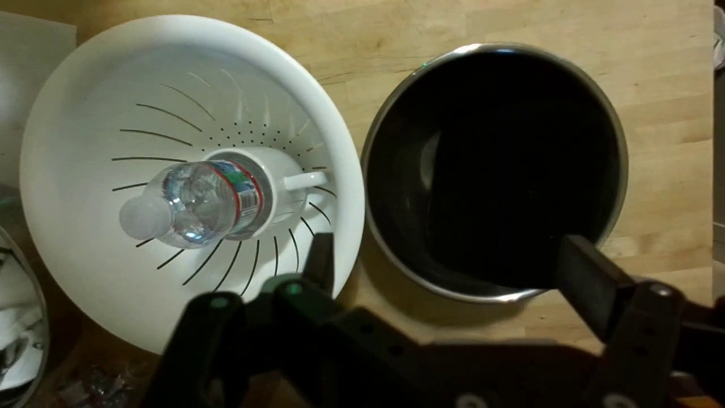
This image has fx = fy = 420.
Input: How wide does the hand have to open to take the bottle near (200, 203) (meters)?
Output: 0.062 m
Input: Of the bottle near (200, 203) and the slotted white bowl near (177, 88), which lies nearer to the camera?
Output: the bottle
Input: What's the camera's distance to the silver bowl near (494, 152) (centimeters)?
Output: 38.1 cm
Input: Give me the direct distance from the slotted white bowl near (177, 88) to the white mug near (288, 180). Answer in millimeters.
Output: 134 mm
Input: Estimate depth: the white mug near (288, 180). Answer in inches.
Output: 14.7 in
